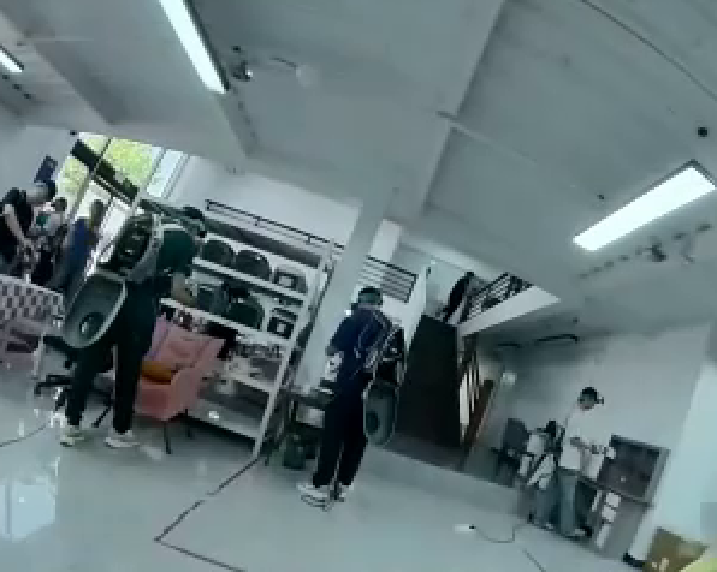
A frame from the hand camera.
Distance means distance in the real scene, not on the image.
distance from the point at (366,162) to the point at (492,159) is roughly 1.28 m
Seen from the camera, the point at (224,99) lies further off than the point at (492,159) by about 0.46 m.
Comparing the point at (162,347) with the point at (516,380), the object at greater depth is the point at (516,380).
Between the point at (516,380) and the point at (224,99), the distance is 5.86 m.
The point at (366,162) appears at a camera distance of 3.63 m.
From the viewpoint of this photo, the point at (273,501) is 2.10 m away.
